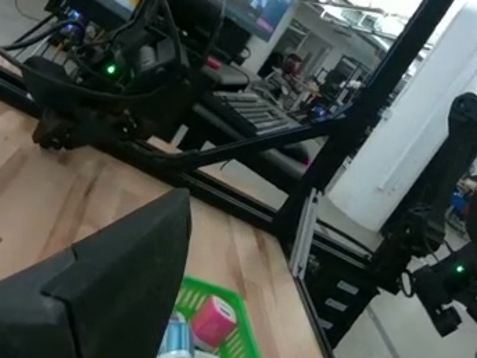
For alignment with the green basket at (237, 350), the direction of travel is left.
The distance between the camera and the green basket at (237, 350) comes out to 374 mm.
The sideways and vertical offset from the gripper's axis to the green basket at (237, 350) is 54 mm to the left and 247 mm down.
